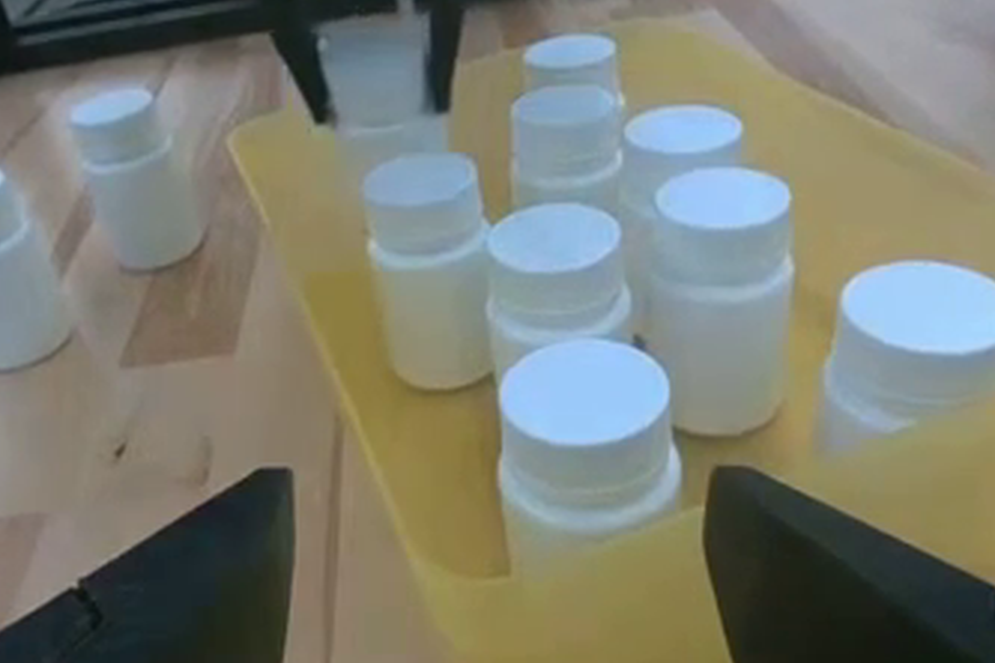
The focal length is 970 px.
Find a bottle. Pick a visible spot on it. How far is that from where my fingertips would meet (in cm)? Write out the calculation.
Where the fingertips would meet: pixel (506, 502), depth: about 10.9 cm
Bottle: pixel (721, 231), depth: about 25.0 cm
Forward = object depth - fingertip depth = 25.0 - 10.9 = 14.1 cm
Right of the fingertips: about 6.9 cm
Down from the fingertips: about -4.6 cm
Distance = sqrt(forward^2 + right^2 + down^2) = sqrt(14.1^2 + 6.9^2 + (-4.6)^2) = 16.4 cm
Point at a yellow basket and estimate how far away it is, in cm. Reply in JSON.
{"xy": [581, 640], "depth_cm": 19.4}
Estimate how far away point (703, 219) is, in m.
0.25
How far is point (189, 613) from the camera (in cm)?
7.1
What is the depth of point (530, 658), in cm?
19.2
